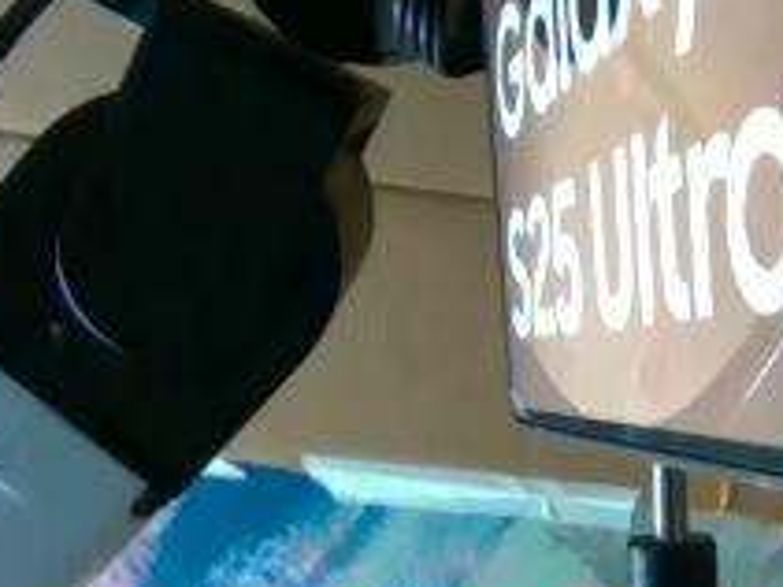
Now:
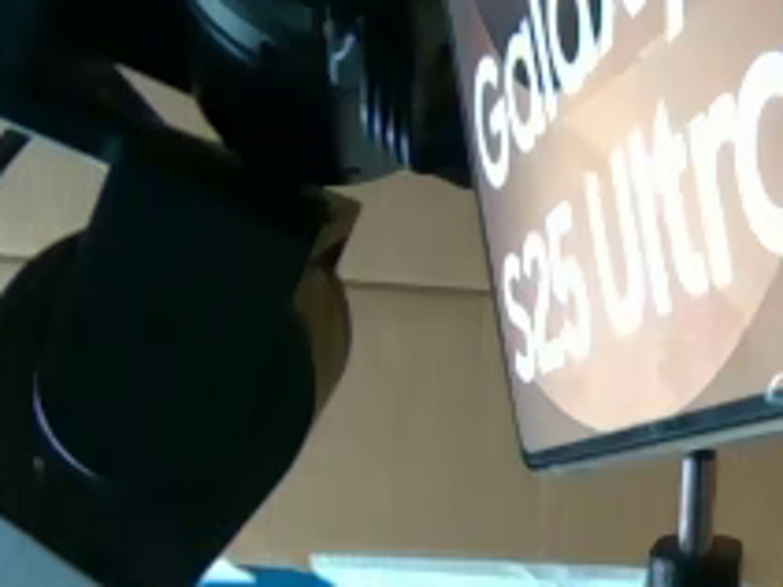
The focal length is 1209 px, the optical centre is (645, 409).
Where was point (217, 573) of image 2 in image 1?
[215, 465]
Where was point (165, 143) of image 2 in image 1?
[198, 9]
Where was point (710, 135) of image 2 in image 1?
moved
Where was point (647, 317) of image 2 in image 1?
moved
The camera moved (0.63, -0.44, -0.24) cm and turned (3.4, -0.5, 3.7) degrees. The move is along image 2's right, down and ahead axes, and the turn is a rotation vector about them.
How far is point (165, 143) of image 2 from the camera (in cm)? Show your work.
Same point in image 1: (198, 9)
Lens distortion: small
With the camera's turn undone = (198, 9) rotated by (-3.4, 0.5, -3.7) degrees = (195, 117)
Shift in x = 195 - 165 = 30 px
Pixels from centre = 195 - 645 = -450 px
Depth = (focal length × move right - pixels from centre × move ahead) / shift = (1209 × 0.63 - (-450) × (-0.24)) / 30 = (761.67 - 108) / 30 = 653.67 / 30 = 21.8 cm
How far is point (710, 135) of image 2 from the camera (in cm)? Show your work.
Same point in image 1: it moved, so can't triangulate
Depth ≈ 6.7 cm
